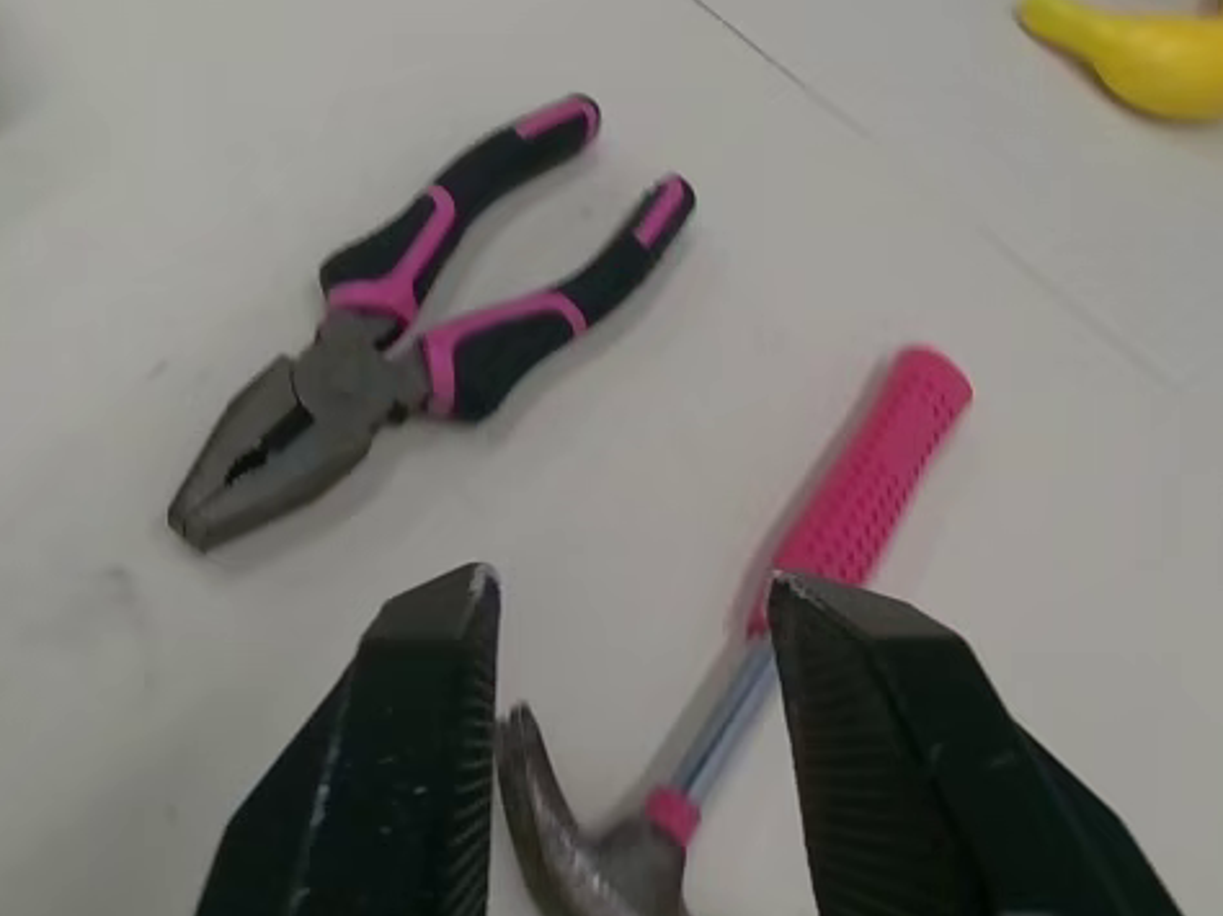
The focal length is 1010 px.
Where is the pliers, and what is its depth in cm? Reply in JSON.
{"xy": [303, 424], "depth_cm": 19.9}
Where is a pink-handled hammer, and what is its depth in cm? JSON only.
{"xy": [612, 888], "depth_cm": 18.0}
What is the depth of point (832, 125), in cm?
31.7
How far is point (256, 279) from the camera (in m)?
0.22
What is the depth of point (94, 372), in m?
0.20
